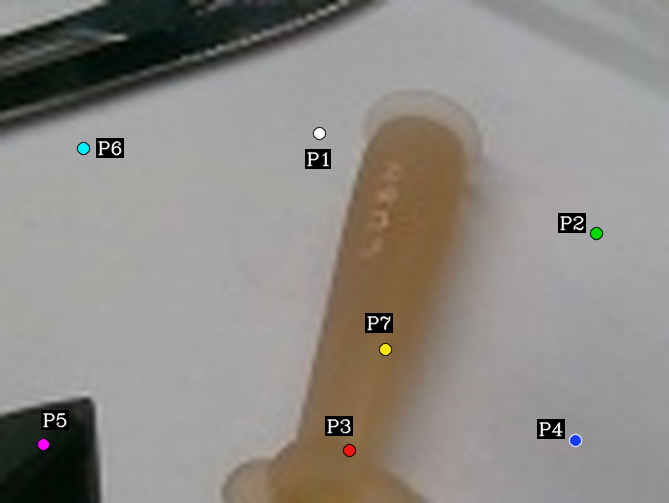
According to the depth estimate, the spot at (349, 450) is 156 millimetres from the camera.
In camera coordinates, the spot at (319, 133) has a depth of 218 millimetres.
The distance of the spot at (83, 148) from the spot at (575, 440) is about 121 millimetres.
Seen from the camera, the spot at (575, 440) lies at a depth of 157 millimetres.
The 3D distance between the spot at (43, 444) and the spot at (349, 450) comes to 78 millimetres.
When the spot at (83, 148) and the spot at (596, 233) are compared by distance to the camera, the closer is the spot at (596, 233).
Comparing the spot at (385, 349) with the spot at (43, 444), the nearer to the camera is the spot at (43, 444).
